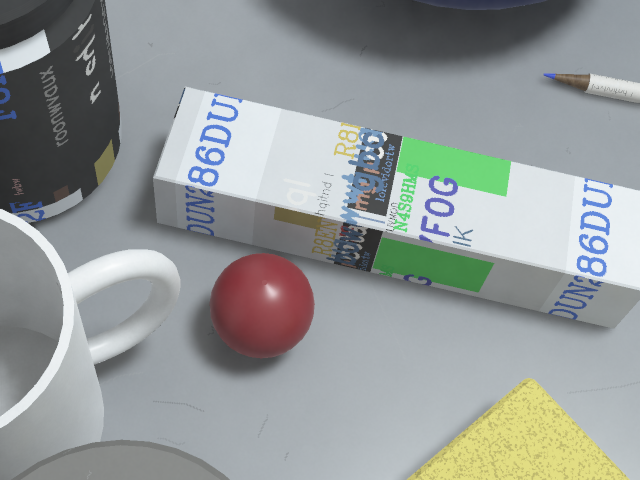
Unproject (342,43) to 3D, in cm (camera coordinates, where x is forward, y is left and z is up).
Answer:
(47.1, -1.1, 9.2)

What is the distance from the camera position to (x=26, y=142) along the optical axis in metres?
0.36

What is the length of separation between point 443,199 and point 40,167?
154 millimetres

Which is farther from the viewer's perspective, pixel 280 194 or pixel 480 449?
pixel 280 194

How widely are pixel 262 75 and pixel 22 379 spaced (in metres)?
0.17

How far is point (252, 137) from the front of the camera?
39.7cm

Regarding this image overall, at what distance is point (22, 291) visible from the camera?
35.2cm

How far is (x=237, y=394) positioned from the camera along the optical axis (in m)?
0.38

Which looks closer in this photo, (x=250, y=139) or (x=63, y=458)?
(x=63, y=458)

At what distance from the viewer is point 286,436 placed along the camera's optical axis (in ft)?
1.24

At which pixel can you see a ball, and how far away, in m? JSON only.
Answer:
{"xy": [262, 305], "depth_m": 0.361}

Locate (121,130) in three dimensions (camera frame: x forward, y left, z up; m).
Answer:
(0.428, 0.085, 0.047)

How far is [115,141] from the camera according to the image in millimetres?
414

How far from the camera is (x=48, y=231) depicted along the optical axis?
0.41 m

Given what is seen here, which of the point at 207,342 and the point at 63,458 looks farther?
the point at 207,342

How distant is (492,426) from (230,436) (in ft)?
0.32

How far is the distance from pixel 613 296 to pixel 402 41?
16.3 centimetres

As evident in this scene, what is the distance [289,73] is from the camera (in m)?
0.46
